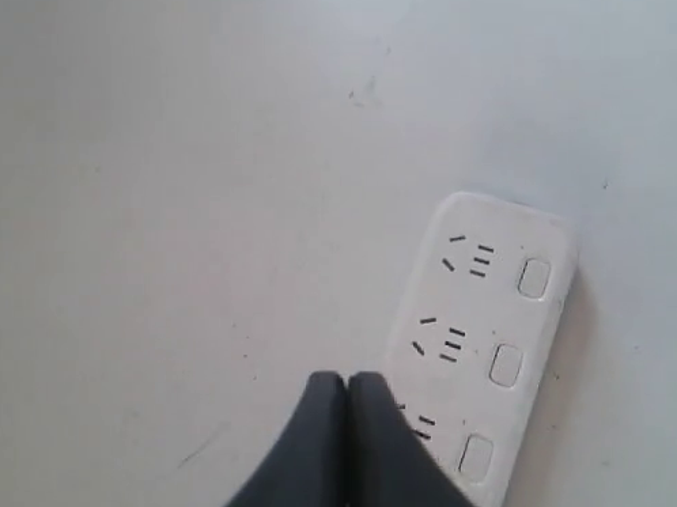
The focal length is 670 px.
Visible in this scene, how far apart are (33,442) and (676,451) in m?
0.32

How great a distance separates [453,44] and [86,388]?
282 mm

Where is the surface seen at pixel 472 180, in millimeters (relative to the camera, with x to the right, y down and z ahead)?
(72, -39, 357)

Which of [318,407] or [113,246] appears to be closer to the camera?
[318,407]

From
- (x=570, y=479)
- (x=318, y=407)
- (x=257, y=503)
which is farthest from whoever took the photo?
(x=570, y=479)

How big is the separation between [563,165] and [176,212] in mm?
218

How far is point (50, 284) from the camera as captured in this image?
39.6 cm

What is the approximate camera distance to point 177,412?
14.02 inches

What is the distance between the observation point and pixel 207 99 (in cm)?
40.9

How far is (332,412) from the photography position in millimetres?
100

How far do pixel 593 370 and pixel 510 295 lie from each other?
0.179ft

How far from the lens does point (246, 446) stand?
34.3 centimetres

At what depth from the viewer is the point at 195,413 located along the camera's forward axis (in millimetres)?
354

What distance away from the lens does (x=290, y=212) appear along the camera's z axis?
37.5 centimetres

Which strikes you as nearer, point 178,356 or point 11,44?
point 178,356

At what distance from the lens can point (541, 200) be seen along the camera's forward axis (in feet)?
1.13

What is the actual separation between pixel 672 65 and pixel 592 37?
4.3 cm

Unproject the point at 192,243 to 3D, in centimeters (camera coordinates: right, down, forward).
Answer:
(-8.4, -0.5, 38.4)

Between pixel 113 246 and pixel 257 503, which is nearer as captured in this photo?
pixel 257 503

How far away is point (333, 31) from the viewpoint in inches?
15.81

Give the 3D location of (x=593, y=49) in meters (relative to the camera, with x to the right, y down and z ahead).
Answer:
(0.137, -0.110, 0.361)

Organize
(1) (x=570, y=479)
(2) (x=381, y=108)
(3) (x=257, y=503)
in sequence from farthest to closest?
1. (2) (x=381, y=108)
2. (1) (x=570, y=479)
3. (3) (x=257, y=503)

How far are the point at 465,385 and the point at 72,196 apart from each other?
0.26m
